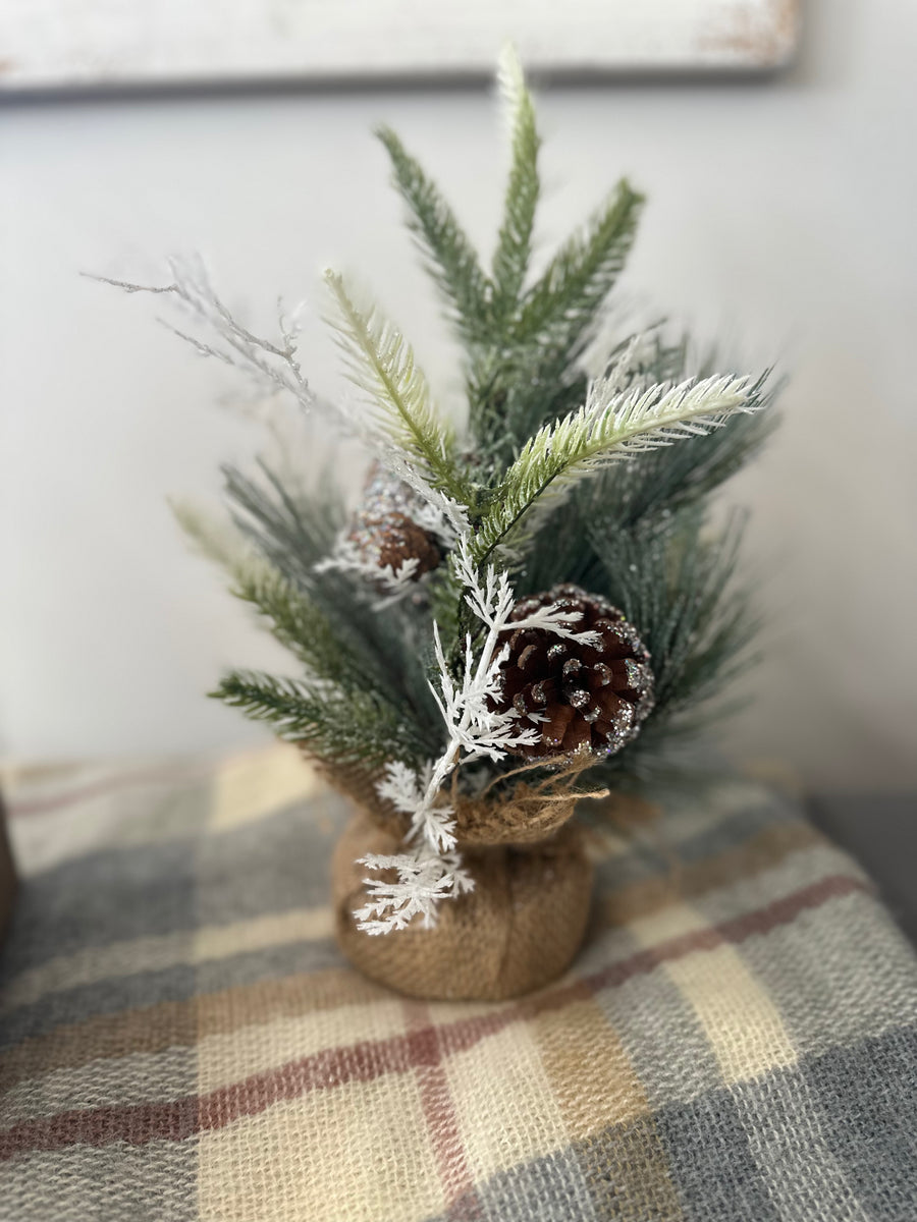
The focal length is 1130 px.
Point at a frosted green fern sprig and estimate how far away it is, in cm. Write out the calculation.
Pixel: (604, 441)
Endpoints: (475, 537), (748, 378)
Apparent span = sqrt((748 - 475)^2 + (537 - 378)^2) = 316 px
Physical span: about 7.9 cm
Distance = focal length * physical span / apparent span = 1130 * 7.9 / 316 = 28.2 cm
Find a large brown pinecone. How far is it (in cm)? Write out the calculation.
Pixel: (577, 678)
Endpoints: (555, 586), (595, 754)
Apparent span = sqrt((595 - 555)^2 + (754 - 586)^2) = 173 px
Physical span: about 4.8 cm
Distance = focal length * physical span / apparent span = 1130 * 4.8 / 173 = 31.4 cm
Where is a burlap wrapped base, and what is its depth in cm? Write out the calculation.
Pixel: (475, 923)
Endpoints: (335, 925), (587, 912)
Apparent span = sqrt((587 - 335)^2 + (925 - 912)^2) = 252 px
Physical span: about 8.4 cm
Distance = focal length * physical span / apparent span = 1130 * 8.4 / 252 = 37.7 cm
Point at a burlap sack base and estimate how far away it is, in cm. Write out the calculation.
Pixel: (482, 812)
Endpoints: (328, 780), (604, 794)
Apparent span = sqrt((604 - 328)^2 + (794 - 780)^2) = 276 px
Physical span: about 8.1 cm
Distance = focal length * physical span / apparent span = 1130 * 8.1 / 276 = 33.2 cm
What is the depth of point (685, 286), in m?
0.51
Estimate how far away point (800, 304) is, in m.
0.52
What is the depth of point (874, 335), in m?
0.52
